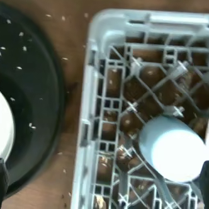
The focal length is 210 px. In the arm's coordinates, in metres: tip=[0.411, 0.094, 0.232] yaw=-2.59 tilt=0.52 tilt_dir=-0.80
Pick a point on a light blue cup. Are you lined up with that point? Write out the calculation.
Light blue cup: at (172, 149)
Where the gripper would land: (119, 128)
Error right in the image ≈ 0.060 m
Error up in the image ≈ -0.013 m
Image right, in the arm's axes = (cos(yaw), sin(yaw)) = (cos(-2.59), sin(-2.59)) = (-0.852, -0.524)
Image up, in the arm's axes = (-sin(yaw), cos(yaw)) = (0.524, -0.852)
Move = error right * image right + error up * image up = 0.060 * (-0.852, -0.524) + (-0.013) * (0.524, -0.852) = (-0.058, -0.020) m
New position = tip + move = (0.411, 0.094) + (-0.058, -0.020) = (0.353, 0.074) m
Length of the move = sqrt((-0.058)^2 + (-0.020)^2) = 0.061 m
Lined up (within 0.02 m)? 0.061 >= 0.02, so no
